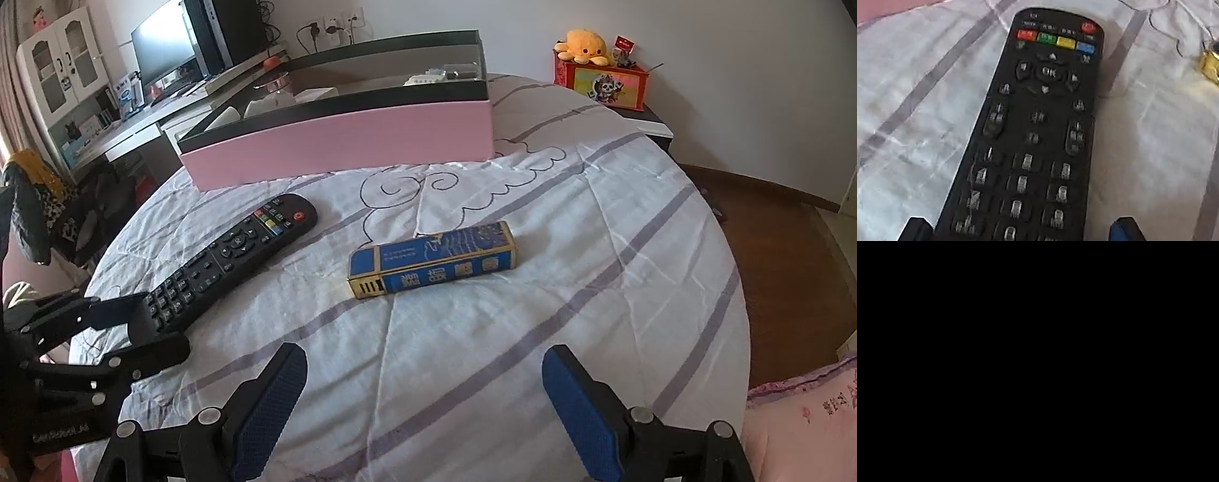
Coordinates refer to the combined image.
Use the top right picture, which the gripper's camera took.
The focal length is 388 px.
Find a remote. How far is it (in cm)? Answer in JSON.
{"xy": [1021, 177], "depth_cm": 12.0}
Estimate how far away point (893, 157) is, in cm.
14.0
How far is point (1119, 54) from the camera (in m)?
0.179
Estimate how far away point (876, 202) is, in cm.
12.8
